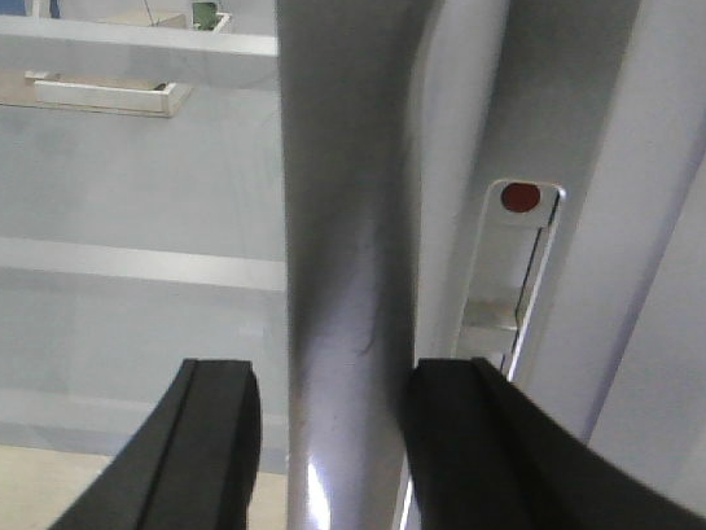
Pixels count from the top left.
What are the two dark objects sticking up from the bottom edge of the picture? They are the two black fingers of the gripper.
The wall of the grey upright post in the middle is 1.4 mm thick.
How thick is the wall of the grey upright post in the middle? The post's wall is 1.4 mm thick.
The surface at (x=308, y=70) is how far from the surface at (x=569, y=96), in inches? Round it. I get 6 inches.
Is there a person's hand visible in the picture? No, there is no hand in view.
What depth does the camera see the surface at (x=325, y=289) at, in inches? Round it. 4 inches, roughly.
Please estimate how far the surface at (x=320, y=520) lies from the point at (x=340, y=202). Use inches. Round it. Somewhere around 3 inches.
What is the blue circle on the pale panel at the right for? The circle on the right-hand panel is dark red rather than blue, and its purpose isn't clear from the photo.
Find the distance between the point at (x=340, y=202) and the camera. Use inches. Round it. It's roughly 3 inches from the lens.
